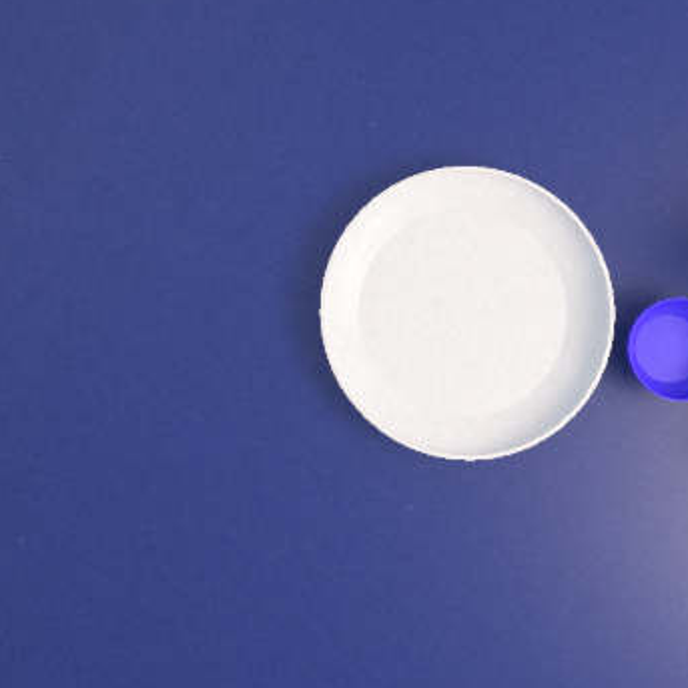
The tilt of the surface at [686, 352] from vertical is 90 degrees.
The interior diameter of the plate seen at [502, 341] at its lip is 24.5 centimeters.
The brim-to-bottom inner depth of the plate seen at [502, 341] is 2.1 centimeters.
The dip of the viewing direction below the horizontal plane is 88 degrees.
